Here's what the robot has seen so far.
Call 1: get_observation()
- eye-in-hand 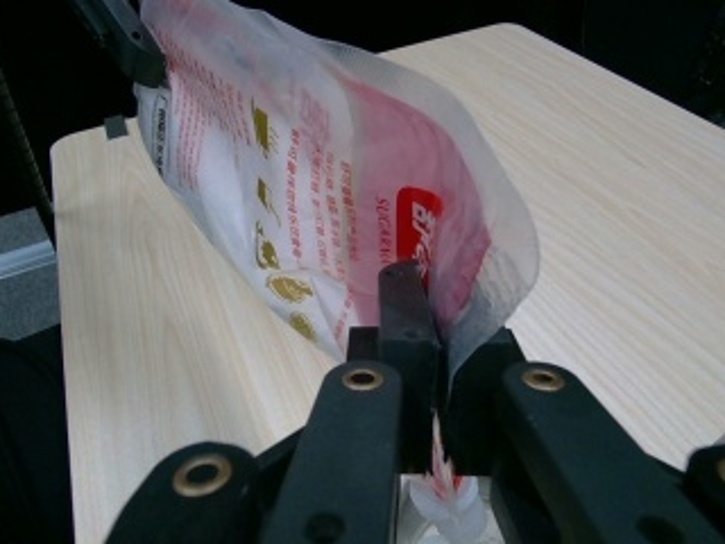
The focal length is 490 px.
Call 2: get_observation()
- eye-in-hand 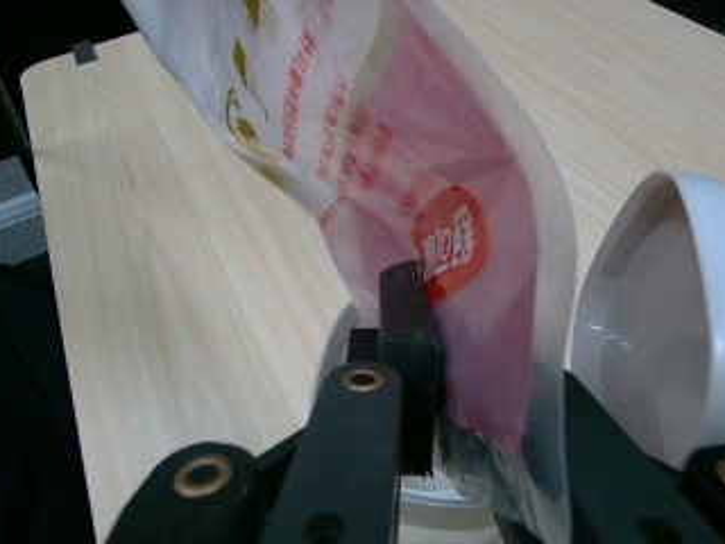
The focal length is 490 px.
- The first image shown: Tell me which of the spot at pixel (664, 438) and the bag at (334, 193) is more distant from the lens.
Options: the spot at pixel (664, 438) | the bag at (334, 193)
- the spot at pixel (664, 438)
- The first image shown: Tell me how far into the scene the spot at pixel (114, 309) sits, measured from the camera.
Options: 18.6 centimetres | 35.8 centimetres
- 35.8 centimetres
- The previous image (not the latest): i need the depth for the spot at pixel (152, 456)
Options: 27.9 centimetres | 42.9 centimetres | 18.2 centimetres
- 27.9 centimetres
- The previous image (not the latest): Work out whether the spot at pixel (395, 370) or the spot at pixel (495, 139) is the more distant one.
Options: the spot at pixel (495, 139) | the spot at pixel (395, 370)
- the spot at pixel (495, 139)
